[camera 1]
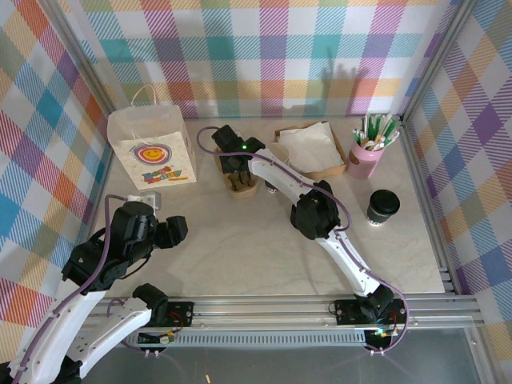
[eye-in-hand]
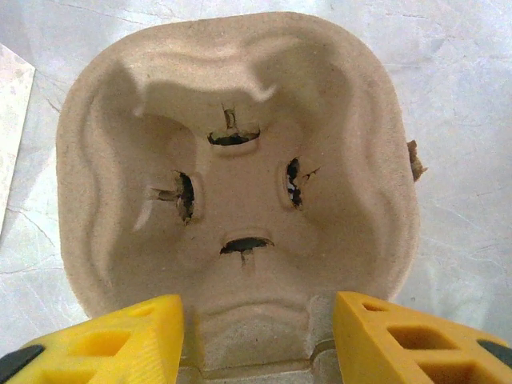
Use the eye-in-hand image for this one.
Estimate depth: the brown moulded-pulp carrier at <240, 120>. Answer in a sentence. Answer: It's 12.6 cm away.
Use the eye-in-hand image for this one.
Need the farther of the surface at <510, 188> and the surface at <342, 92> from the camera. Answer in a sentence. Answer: I'd go with the surface at <510, 188>.
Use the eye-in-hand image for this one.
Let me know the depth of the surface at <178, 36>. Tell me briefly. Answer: 10.0 cm or so.
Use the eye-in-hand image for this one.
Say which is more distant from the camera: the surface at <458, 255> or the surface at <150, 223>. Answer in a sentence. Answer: I'd go with the surface at <458, 255>.
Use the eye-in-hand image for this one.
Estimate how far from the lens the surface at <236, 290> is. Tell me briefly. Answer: About 9.2 cm.
